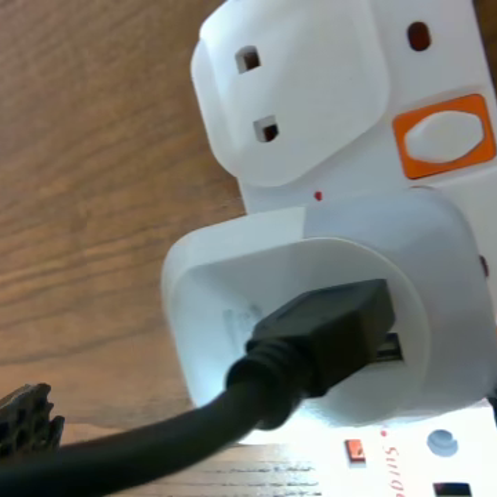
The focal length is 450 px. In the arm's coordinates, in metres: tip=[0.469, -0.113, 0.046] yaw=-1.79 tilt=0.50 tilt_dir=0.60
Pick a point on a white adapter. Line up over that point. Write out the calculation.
White adapter: at (425, 262)
Going straight down, the gripper lands at: (317, 340)
Error right in the image: about 0.033 m
Error up in the image: about 0.033 m
Image right, in the arm's axes = (cos(yaw), sin(yaw)) = (cos(-1.79), sin(-1.79)) = (-0.217, -0.976)
Image up, in the arm's axes = (-sin(yaw), cos(yaw)) = (0.976, -0.217)
Move = error right * image right + error up * image up = 0.033 * (-0.217, -0.976) + 0.033 * (0.976, -0.217) = (0.025, -0.039) m
Goal = tip + move = (0.469, -0.113) + (0.025, -0.039) = (0.494, -0.152) m
Distance to move = sqrt(0.025^2 + (-0.039)^2) = 0.046 m
Lined up already (within 0.02 m)? 0.046 >= 0.02, so no
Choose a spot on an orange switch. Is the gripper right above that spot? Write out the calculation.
Orange switch: at (447, 135)
Going straight down, the gripper lands at: (317, 340)
Error right in the image: about 0.036 m
Error up in the image: about 0.058 m
Image right, in the arm's axes = (cos(yaw), sin(yaw)) = (cos(-1.79), sin(-1.79)) = (-0.217, -0.976)
Image up, in the arm's axes = (-sin(yaw), cos(yaw)) = (0.976, -0.217)
Move = error right * image right + error up * image up = 0.036 * (-0.217, -0.976) + 0.058 * (0.976, -0.217) = (0.049, -0.048) m
Goal = tip + move = (0.469, -0.113) + (0.049, -0.048) = (0.518, -0.161) m
Distance to move = sqrt(0.049^2 + (-0.048)^2) = 0.069 m
Lined up (within 0.02 m)? 0.069 >= 0.02, so no
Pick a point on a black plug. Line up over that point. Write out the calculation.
Black plug: at (323, 332)
Going straight down, the gripper lands at: (317, 340)
Error right in the image: about 0.021 m
Error up in the image: about 0.028 m
Image right, in the arm's axes = (cos(yaw), sin(yaw)) = (cos(-1.79), sin(-1.79)) = (-0.217, -0.976)
Image up, in the arm's axes = (-sin(yaw), cos(yaw)) = (0.976, -0.217)
Move = error right * image right + error up * image up = 0.021 * (-0.217, -0.976) + 0.028 * (0.976, -0.217) = (0.023, -0.027) m
Goal = tip + move = (0.469, -0.113) + (0.023, -0.027) = (0.492, -0.140) m
Distance to move = sqrt(0.023^2 + (-0.027)^2) = 0.035 m
Lined up already (within 0.02 m)? 0.035 >= 0.02, so no
